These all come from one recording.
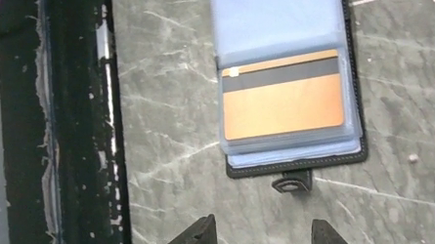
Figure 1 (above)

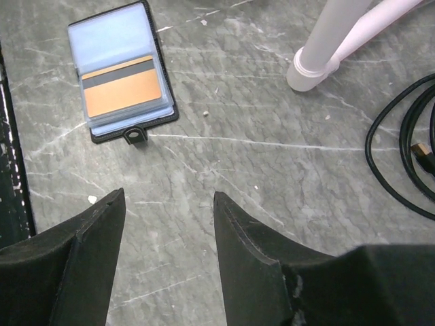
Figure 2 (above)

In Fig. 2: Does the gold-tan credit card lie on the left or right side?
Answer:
left
